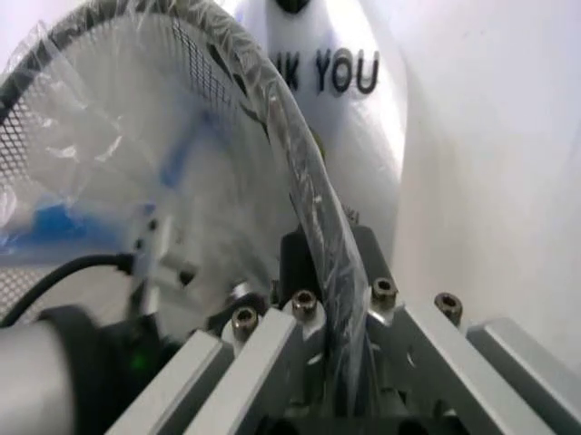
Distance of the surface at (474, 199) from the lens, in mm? approximately 440 mm
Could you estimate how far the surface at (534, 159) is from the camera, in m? approximately 0.415 m
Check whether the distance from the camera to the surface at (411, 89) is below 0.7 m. yep
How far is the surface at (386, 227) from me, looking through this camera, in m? approximately 0.352 m
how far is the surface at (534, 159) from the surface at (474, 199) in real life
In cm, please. approximately 8.6 cm
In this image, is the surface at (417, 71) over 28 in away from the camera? nope
